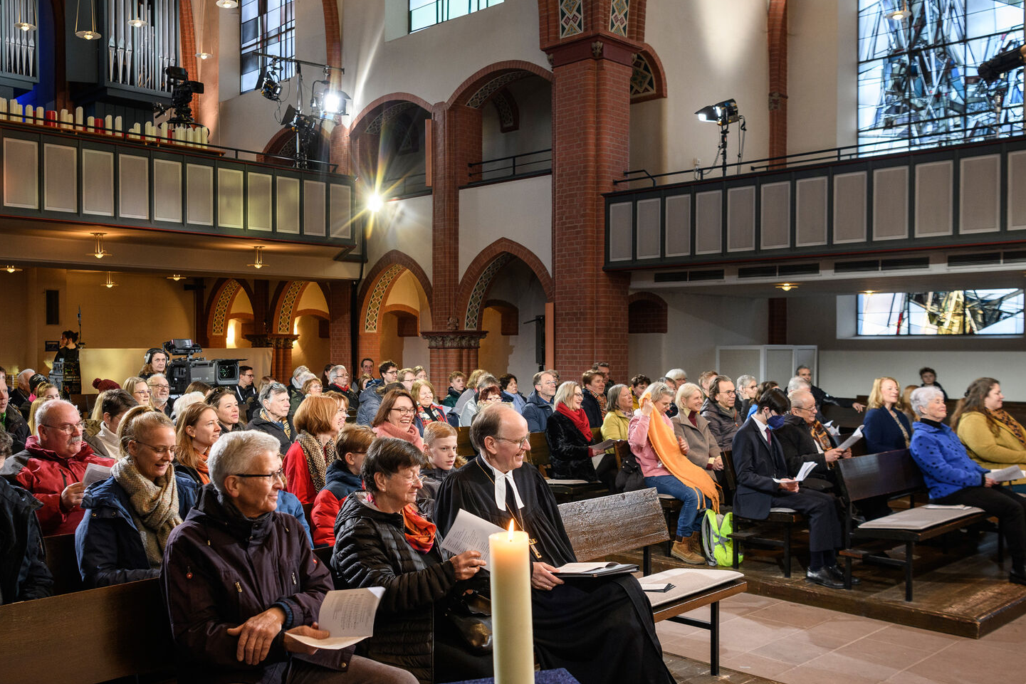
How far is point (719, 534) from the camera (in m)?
6.164
